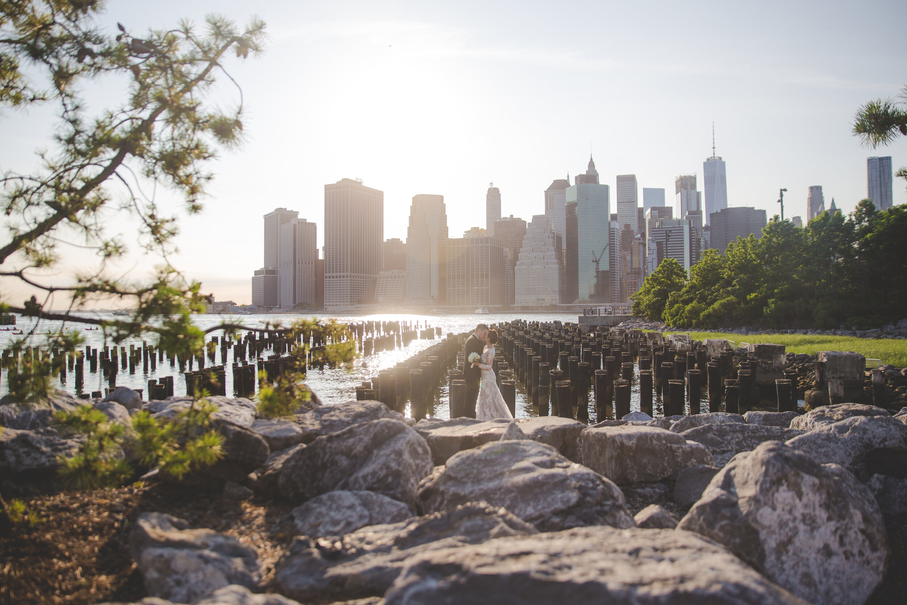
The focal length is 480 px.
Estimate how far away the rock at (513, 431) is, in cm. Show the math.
Edges: (500, 438), (527, 438)
Real size: about 30.7 cm
Apparent size = 527 - 500 = 27 px
Distance = focal length * real size / apparent size = 480 * 30.7 / 27 = 545.8 cm
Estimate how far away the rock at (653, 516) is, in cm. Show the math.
Edges: (634, 517), (679, 518)
Real size: about 39.3 cm
Apparent size = sqrt((679 - 634)^2 + (518 - 517)^2) = 45 px
Distance = focal length * real size / apparent size = 480 * 39.3 / 45 = 419.2 cm
